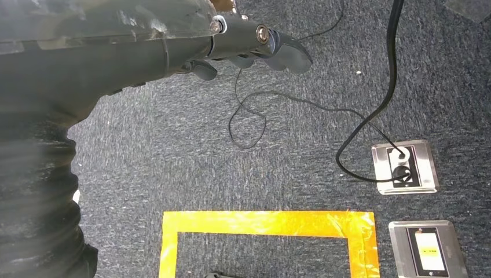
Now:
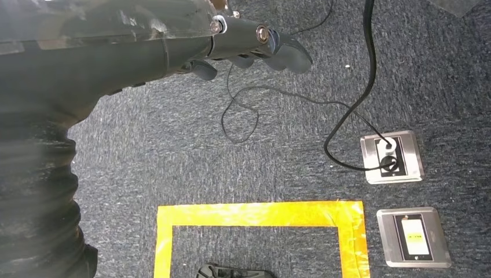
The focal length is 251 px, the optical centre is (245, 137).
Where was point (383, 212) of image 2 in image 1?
[395, 224]
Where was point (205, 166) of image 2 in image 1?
[212, 172]
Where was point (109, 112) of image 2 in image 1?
[116, 115]
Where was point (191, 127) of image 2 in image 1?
[198, 132]
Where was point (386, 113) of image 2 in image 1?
[399, 122]
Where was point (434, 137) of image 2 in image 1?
[450, 147]
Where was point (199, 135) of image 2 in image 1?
[206, 140]
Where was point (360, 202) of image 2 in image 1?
[371, 213]
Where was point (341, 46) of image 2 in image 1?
[352, 51]
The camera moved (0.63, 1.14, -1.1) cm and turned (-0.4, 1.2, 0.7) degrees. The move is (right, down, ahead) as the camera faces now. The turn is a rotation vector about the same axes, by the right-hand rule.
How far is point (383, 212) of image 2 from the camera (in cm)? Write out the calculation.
Match in image 1: (395, 224)
Lens distortion: small
Corrected for the turn = (395, 224) rotated by (0.4, -1.2, -0.7) degrees = (389, 219)
Parallax in y = 219 - 212 = 7 px, too small to triangulate
Depth ~ 51.6 cm
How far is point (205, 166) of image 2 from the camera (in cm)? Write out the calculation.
Match in image 1: (212, 172)
Lens distortion: small
Corrected for the turn = (212, 172) rotated by (0.4, -1.2, -0.7) degrees = (207, 171)
Parallax in y = 171 - 166 = 5 px, too small to triangulate
Depth ~ 70.5 cm
